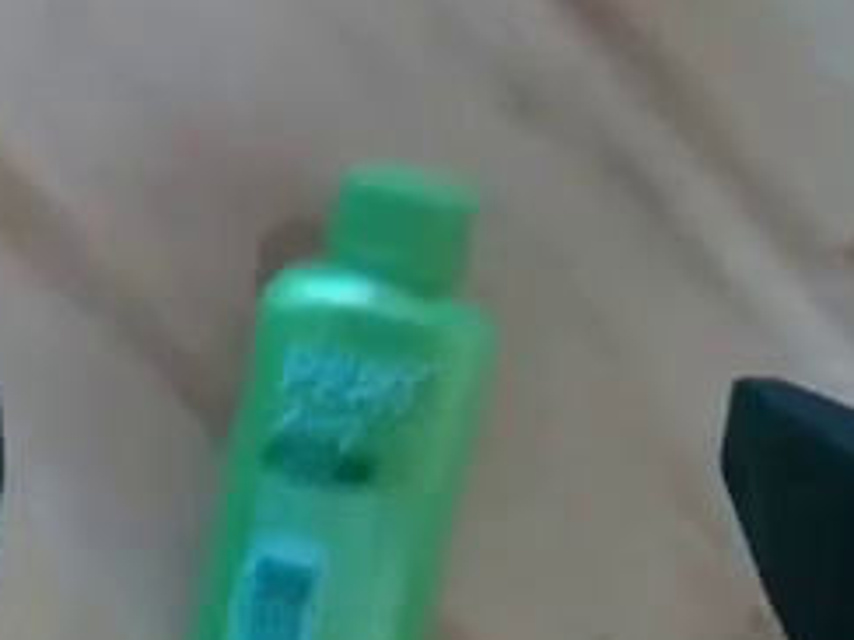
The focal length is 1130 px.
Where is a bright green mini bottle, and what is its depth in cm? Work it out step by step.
Location: (330, 526)
Edges: (228, 448), (457, 500)
Span in pixels = √((457 - 228)² + (500 - 448)²) = 235 px
Real span ≈ 3.8 cm
Distance = focal length × real span / span in pixels = 1130 × 3.8 / 235 = 18.3 cm
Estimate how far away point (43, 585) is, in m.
0.197
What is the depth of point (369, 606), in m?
0.171
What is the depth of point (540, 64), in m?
0.198
